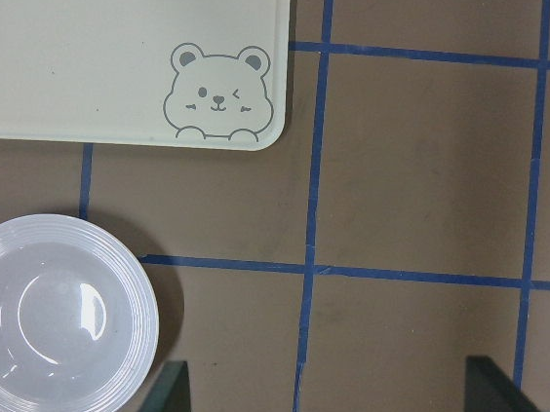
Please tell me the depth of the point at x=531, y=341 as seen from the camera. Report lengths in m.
Approx. 0.489 m.
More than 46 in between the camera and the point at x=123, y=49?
No.
